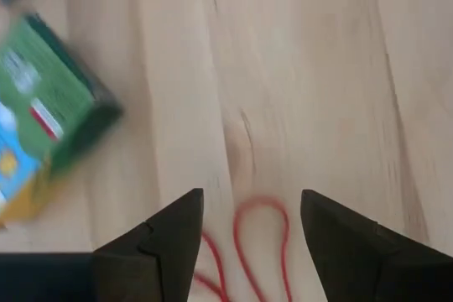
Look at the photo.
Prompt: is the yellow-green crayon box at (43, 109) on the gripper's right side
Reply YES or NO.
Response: NO.

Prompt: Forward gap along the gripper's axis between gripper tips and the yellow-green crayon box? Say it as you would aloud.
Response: Five centimetres.

